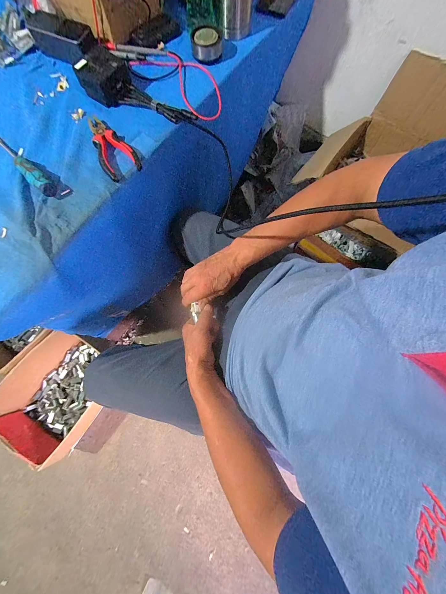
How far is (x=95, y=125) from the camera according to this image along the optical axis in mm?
449

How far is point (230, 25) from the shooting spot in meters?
0.515

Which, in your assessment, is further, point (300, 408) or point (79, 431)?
point (79, 431)

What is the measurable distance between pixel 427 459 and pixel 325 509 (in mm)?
94

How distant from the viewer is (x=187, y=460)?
2.807 feet

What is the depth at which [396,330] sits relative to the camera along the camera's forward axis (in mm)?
197

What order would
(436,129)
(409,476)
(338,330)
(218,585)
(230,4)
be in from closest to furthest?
1. (409,476)
2. (338,330)
3. (230,4)
4. (436,129)
5. (218,585)

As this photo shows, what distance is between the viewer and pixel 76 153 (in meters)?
0.443

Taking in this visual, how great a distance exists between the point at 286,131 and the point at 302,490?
1.026 m

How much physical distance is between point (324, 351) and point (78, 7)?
83.4 cm

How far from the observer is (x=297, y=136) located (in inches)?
34.02

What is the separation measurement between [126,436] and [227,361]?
30.03 inches

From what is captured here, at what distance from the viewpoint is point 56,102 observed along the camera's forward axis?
1.588 ft

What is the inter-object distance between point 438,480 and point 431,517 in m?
0.022

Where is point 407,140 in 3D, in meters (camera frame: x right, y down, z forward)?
(0.555, -0.466, 0.692)

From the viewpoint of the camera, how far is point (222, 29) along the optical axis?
20.51 inches

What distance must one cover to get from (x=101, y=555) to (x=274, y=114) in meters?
1.634

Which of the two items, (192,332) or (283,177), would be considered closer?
(192,332)

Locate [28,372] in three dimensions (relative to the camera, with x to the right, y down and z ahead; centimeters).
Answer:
(-80.3, 31.6, 92.9)

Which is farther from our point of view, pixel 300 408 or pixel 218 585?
pixel 218 585

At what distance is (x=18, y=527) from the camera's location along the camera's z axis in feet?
2.545

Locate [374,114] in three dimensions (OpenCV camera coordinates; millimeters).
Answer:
(464, -556, 710)

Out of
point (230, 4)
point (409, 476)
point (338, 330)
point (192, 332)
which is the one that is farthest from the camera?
point (230, 4)
